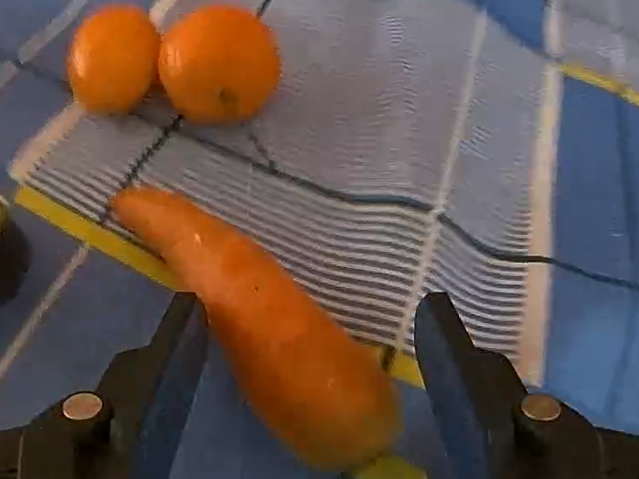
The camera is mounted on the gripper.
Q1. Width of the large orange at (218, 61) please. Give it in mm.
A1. 39 millimetres

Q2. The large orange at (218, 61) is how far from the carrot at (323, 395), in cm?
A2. 10.3 centimetres

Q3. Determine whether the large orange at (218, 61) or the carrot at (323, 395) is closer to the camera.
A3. The carrot

